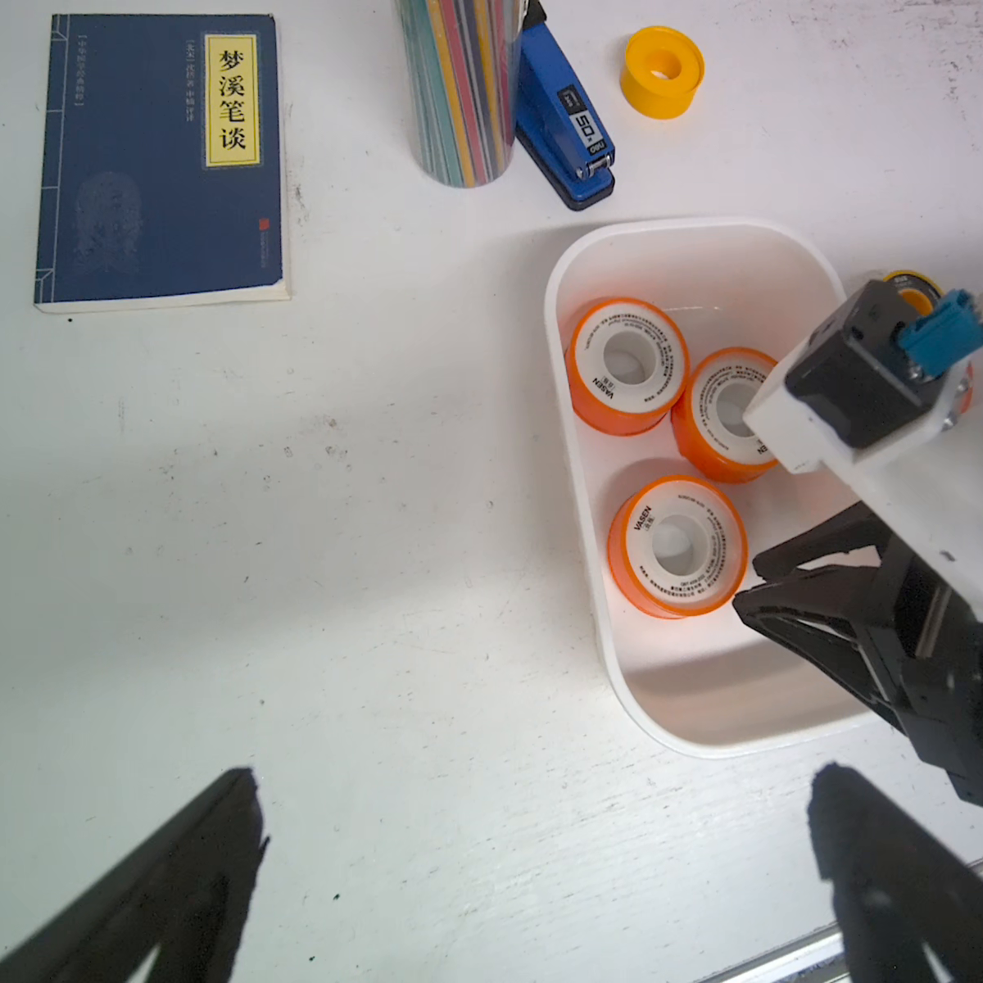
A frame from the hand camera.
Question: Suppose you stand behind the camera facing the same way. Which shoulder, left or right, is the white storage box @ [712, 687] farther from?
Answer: left

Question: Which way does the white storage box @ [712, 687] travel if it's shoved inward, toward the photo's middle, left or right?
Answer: left

